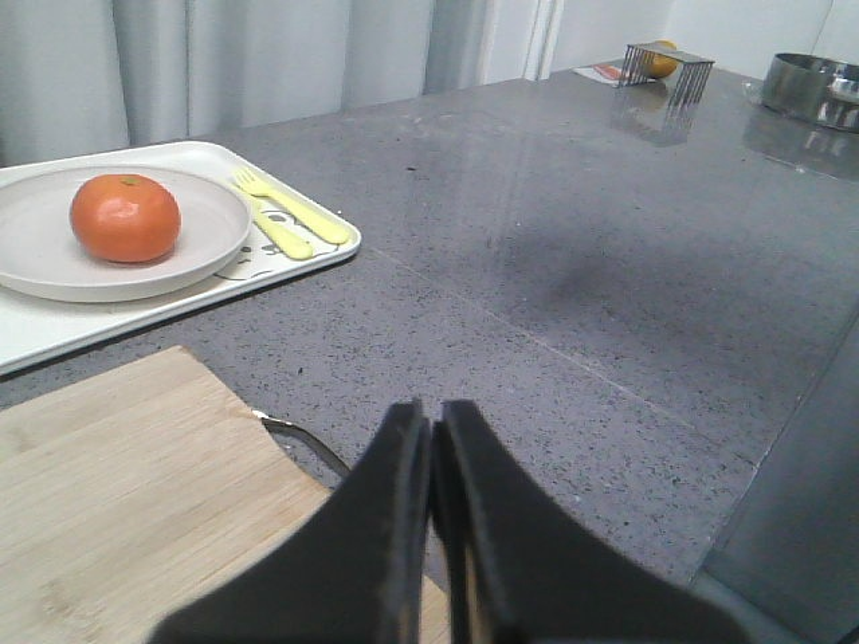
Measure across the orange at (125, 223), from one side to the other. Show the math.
Real span ≈ 6.2 cm
Opposite edges: (125, 175), (125, 262)
Span in the image = 262 - 175 = 87 px
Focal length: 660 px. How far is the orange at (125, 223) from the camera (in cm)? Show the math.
Depth = focal length · real span / span in the image = 660 · 6.2 / 87 = 47.0 cm
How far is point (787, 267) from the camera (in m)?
0.654
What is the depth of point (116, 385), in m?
0.366
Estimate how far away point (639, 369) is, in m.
0.472
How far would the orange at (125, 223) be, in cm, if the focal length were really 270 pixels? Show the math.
Depth = focal length · real span / span in the image = 270 · 6.2 / 87 = 19.2 cm
